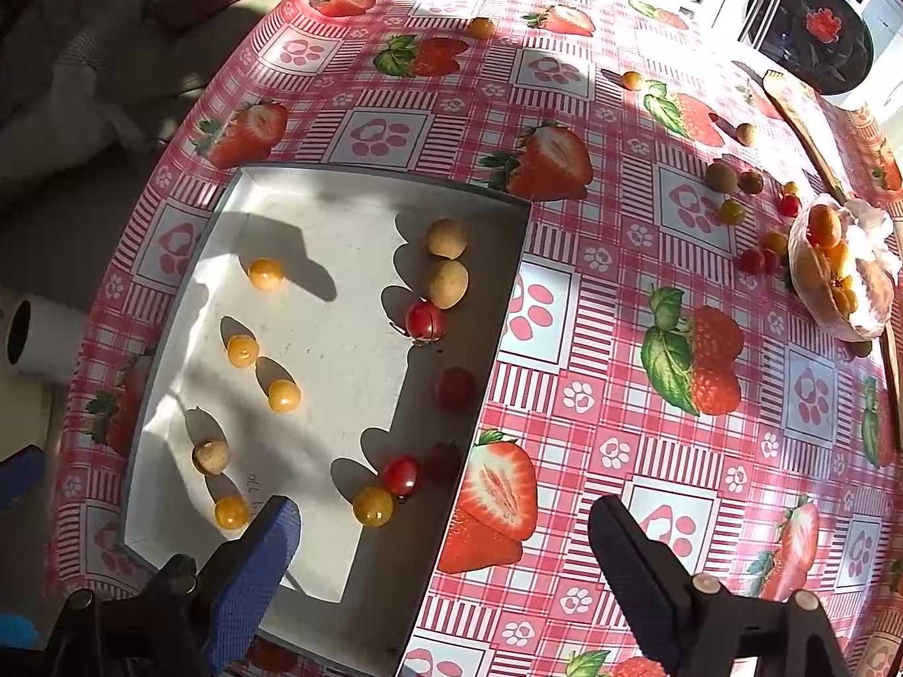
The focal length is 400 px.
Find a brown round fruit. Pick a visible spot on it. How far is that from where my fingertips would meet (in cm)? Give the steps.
Where the fingertips would meet: pixel (445, 503), depth ≈ 12.9 cm
Brown round fruit: pixel (446, 236), depth ≈ 22.8 cm
Forward = object depth - fingertip depth = 22.8 - 12.9 = 9.9 cm
Right of the fingertips ≈ 0.1 cm
Down from the fingertips ≈ -13.0 cm
Straight-line distance = √(forward² + right² + down²) = √(9.9² + 0.1² + (-13.0)²) = 16.3 cm
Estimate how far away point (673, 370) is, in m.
0.233
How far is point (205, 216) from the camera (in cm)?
26.5
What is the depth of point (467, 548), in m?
0.228
